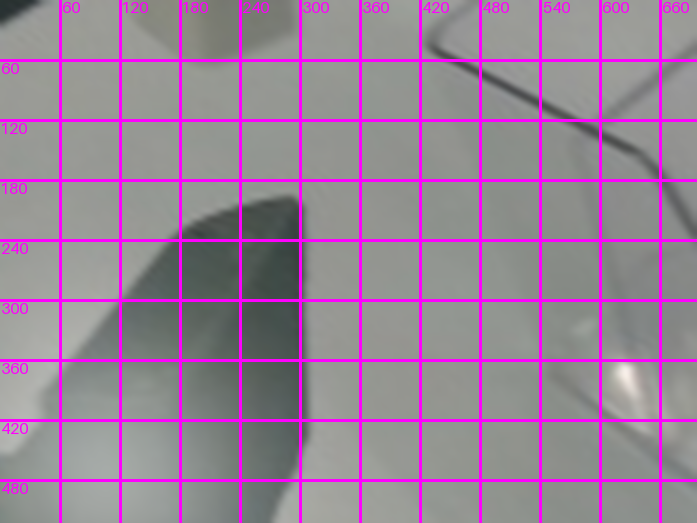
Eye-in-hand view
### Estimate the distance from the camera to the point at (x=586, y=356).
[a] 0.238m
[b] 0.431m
a

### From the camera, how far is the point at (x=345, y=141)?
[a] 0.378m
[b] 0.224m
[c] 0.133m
a

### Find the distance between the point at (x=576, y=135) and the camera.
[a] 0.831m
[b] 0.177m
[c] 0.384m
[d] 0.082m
b

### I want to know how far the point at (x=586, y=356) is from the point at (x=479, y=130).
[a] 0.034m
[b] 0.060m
b

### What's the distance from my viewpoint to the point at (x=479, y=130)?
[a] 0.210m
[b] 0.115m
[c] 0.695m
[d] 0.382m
a

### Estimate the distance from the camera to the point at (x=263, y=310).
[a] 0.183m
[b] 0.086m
b

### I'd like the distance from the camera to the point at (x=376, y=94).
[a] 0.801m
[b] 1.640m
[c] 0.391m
c

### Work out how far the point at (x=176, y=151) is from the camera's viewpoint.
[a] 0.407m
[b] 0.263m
a

